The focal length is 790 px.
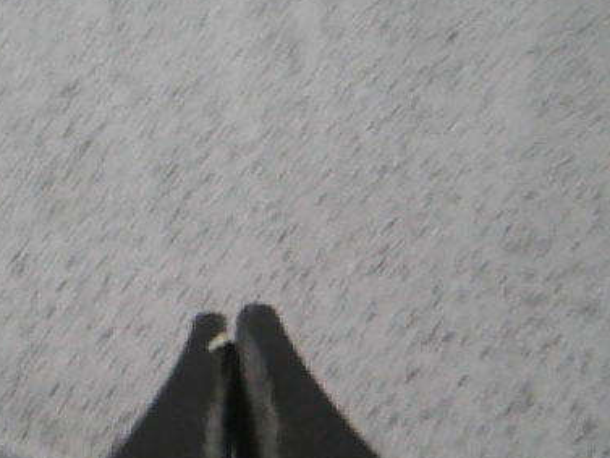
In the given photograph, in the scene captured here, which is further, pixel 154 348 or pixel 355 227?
pixel 355 227

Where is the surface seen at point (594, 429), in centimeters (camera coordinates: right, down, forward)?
(7.9, 5.4, 23.5)

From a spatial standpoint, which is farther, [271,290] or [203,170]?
[203,170]

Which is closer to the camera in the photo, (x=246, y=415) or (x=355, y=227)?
(x=246, y=415)

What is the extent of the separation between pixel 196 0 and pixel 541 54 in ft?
0.521

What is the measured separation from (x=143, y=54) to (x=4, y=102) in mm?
65

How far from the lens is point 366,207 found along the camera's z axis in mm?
289

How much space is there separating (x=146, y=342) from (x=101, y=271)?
3.5 centimetres

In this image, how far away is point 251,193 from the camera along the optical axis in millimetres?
296

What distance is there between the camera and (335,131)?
0.313 m

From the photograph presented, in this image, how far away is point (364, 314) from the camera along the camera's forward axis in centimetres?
26.2

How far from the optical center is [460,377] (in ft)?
0.808

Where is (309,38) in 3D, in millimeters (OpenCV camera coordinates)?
(2, -85, 351)

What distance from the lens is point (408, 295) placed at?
0.870ft

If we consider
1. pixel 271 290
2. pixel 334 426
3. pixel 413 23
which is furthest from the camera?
pixel 413 23

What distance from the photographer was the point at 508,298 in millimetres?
262

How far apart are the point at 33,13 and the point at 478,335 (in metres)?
0.263

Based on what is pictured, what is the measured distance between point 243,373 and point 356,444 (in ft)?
0.062

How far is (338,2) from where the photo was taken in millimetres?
365

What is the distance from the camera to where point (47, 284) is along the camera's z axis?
0.277 m

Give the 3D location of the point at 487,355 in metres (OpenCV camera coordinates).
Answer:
(0.054, 0.037, 0.251)

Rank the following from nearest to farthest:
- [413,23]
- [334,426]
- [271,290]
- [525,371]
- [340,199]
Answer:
[334,426] < [525,371] < [271,290] < [340,199] < [413,23]
